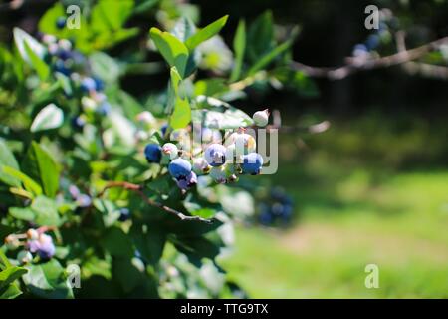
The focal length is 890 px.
* **the branch at (151, 201) width, estimated:** 0.3 centimeters
* **real length of the cluster of blueberries at (210, 159):** 5.4 centimeters
* **the green leaf at (239, 50) distance from lens:** 56.7 centimeters
* **the branch at (151, 201) distance from viewpoint:** 49.0 centimeters
